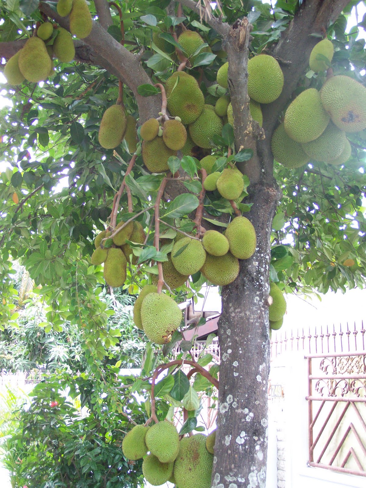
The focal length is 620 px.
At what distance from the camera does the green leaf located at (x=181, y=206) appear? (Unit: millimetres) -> 2605
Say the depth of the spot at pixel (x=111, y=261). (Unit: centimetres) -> 277
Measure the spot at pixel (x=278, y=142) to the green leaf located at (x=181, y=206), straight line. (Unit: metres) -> 0.67
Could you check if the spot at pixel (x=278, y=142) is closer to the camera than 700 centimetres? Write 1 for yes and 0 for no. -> 1
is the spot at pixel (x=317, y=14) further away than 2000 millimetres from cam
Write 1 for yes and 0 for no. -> 1
